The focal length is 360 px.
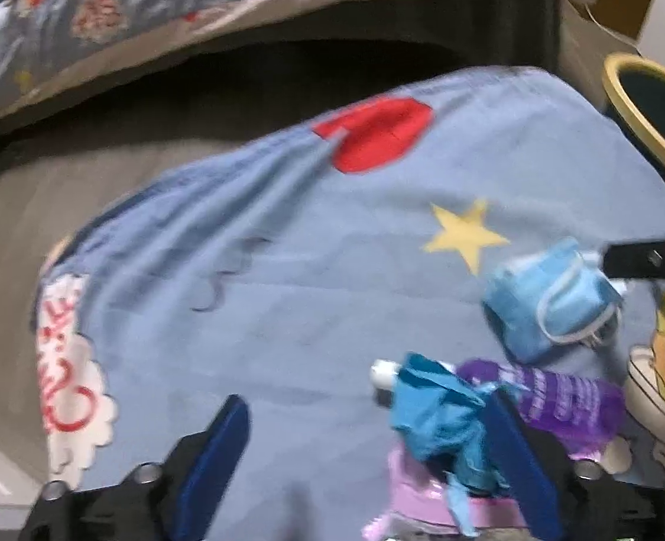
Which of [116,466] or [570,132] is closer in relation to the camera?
[116,466]

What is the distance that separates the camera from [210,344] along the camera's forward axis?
194 mm

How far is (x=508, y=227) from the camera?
208 mm

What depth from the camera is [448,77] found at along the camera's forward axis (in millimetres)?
273

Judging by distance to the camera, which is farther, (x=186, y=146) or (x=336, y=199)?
(x=186, y=146)

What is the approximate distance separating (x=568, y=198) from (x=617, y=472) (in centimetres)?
18.1

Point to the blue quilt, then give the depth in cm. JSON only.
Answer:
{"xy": [308, 279], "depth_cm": 20.7}

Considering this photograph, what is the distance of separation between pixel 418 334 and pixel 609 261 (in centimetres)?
10.7

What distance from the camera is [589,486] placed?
54 millimetres

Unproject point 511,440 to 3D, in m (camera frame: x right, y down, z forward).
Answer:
(0.047, 0.045, 0.081)

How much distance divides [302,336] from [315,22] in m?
0.519

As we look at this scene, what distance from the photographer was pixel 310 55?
28.92 inches

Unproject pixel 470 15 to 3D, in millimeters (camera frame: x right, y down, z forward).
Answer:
(187, -377, 406)

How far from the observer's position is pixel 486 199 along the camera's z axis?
0.716ft

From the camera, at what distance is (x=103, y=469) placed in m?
0.159

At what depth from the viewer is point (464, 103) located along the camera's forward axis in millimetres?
259

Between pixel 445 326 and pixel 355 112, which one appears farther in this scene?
pixel 355 112

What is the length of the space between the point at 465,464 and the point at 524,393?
4.4 centimetres
